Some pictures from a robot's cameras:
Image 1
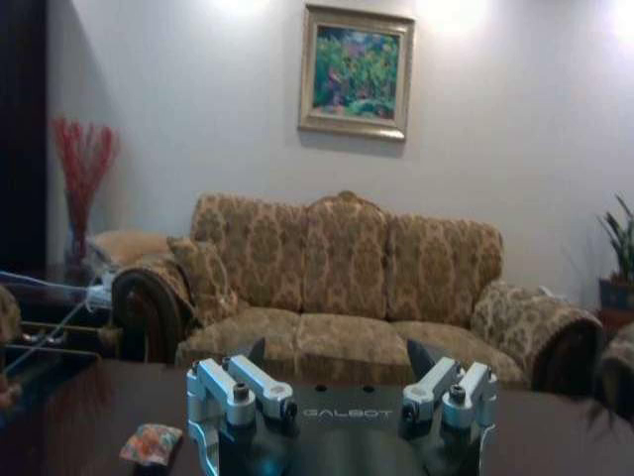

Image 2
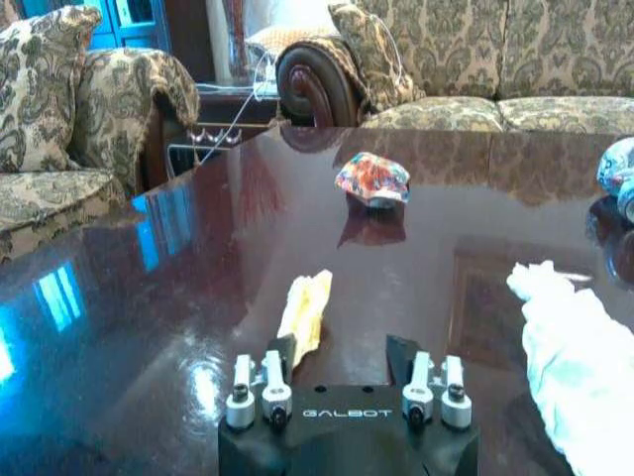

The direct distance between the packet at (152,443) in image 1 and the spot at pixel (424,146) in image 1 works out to 7.1 feet.
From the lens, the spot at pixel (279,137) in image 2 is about 2.5 feet away.
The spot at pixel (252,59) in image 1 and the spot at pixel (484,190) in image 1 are 6.0 feet apart.
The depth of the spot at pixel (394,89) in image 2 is 4.3 feet.
